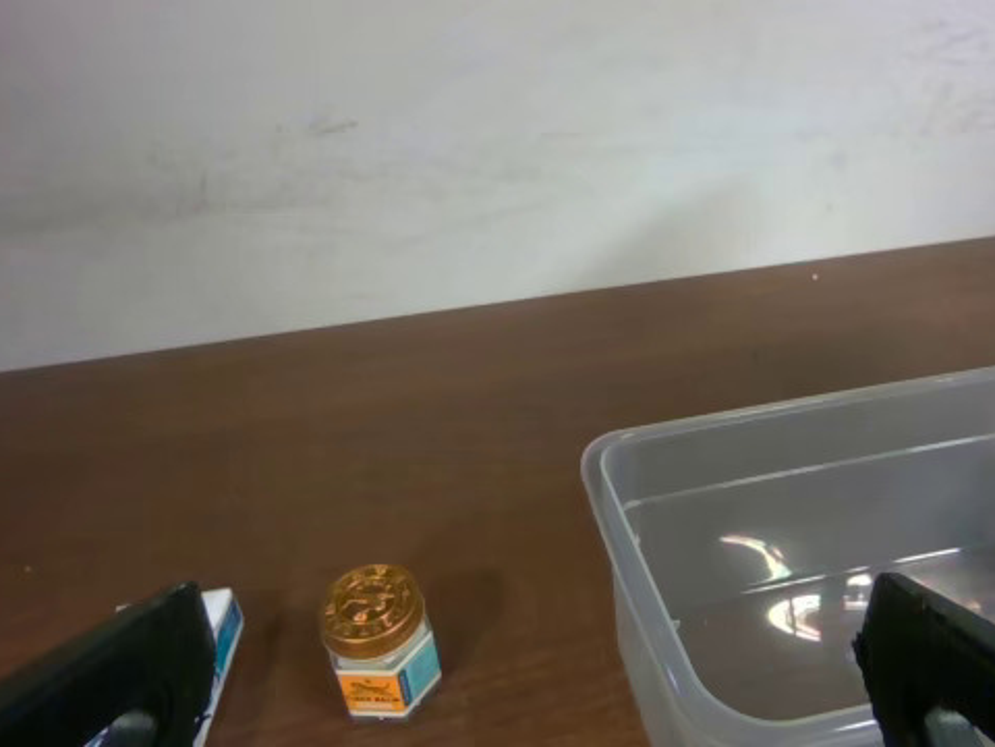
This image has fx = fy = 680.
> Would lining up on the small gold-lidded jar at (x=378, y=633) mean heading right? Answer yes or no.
No.
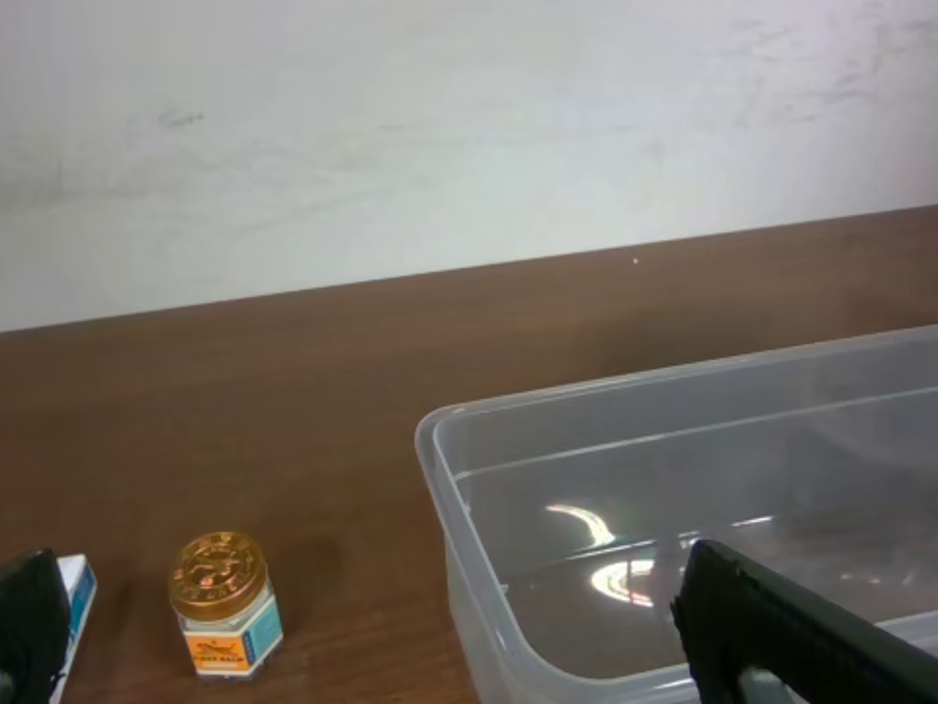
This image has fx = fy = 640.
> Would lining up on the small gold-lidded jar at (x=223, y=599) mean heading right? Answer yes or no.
No.
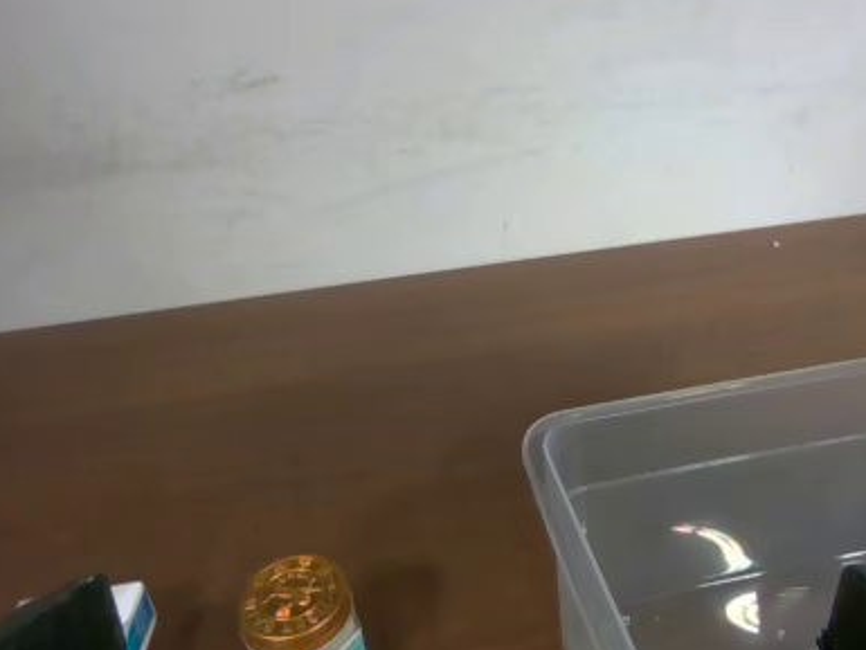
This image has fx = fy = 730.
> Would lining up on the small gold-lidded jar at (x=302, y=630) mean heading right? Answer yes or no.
No.
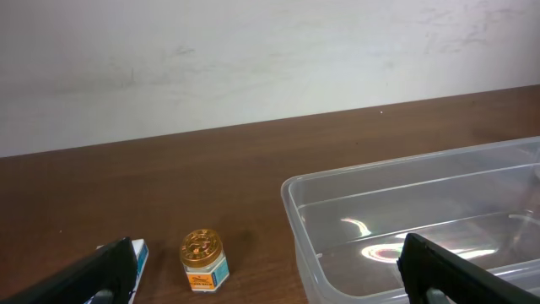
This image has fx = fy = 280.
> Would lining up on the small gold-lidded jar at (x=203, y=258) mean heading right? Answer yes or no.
No.
